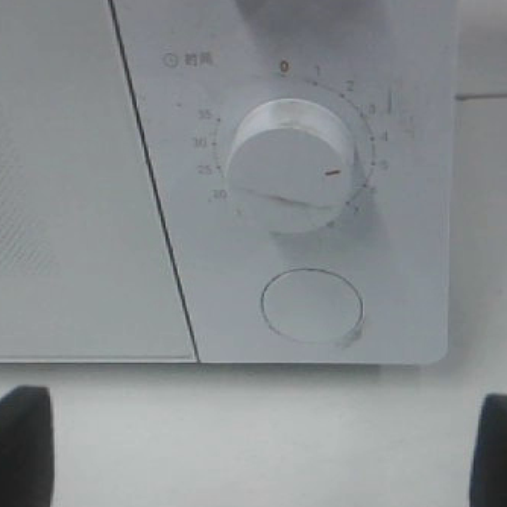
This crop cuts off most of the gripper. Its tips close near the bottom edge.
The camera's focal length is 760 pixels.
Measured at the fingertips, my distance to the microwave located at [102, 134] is 145 millimetres.
